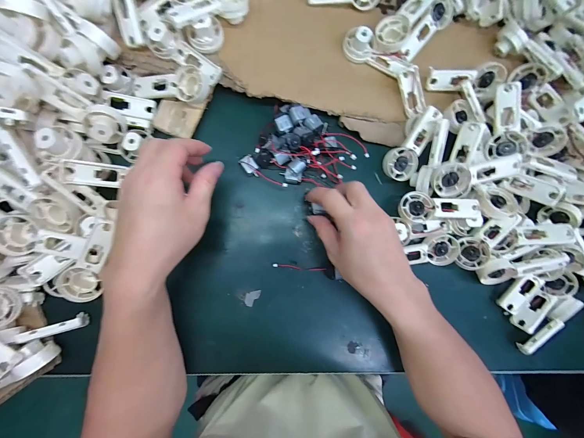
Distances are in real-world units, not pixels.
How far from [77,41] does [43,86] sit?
0.060m

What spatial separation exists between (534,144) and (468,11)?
7.57 inches

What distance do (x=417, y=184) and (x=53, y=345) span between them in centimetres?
45.1

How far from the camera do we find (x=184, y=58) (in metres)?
0.325

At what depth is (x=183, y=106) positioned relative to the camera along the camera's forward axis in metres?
0.330

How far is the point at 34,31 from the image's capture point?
10.36 inches

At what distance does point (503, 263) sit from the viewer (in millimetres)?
331

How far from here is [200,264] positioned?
325mm

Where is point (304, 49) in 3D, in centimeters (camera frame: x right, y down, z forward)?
(1.8, -24.3, 38.3)

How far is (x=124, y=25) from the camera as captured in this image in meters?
0.306

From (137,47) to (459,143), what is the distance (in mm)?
401

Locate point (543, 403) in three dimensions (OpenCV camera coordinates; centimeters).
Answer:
(51.9, 38.2, 55.4)

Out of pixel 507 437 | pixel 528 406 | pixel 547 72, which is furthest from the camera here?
pixel 528 406

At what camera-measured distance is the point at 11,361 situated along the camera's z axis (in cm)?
26.0

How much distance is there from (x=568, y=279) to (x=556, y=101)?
8.71 inches

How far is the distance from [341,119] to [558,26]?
0.318m

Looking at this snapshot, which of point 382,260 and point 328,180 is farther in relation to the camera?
point 328,180

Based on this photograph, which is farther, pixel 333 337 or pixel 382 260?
pixel 333 337

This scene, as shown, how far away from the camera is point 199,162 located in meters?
0.292

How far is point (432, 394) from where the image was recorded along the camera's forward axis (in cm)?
29.1

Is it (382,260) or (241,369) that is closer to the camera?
(382,260)

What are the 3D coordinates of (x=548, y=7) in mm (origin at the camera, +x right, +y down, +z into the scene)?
(344, -284, 360)

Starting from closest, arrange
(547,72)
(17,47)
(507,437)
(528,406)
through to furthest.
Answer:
(17,47)
(507,437)
(547,72)
(528,406)
